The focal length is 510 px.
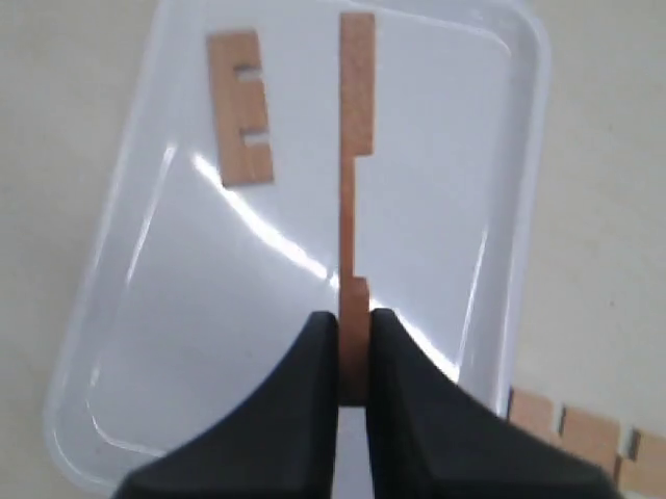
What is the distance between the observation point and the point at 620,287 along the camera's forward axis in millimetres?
243

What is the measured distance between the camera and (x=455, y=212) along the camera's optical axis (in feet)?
0.82

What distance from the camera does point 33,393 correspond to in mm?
231

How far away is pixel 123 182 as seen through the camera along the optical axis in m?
0.25

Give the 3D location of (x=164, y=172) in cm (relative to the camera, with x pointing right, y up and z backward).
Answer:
(-8.2, 2.8, -25.1)

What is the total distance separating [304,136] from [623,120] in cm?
16.1

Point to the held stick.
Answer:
(354, 153)

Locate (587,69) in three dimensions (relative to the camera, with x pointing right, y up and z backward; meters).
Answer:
(0.131, 0.082, -0.265)

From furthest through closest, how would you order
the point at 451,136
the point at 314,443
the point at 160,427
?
the point at 451,136, the point at 160,427, the point at 314,443

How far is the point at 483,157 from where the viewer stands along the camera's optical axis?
10.03 inches

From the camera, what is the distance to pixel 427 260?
0.803 ft

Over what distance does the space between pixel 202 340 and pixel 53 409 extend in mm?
68

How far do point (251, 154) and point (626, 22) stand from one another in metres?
0.21

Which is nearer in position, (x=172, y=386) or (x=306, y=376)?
(x=306, y=376)

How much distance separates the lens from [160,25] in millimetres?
262

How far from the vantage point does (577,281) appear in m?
0.24

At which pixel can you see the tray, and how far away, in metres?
(437, 208), 0.250 metres

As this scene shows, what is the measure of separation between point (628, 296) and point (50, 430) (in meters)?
0.27

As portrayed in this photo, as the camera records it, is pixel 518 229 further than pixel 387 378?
Yes
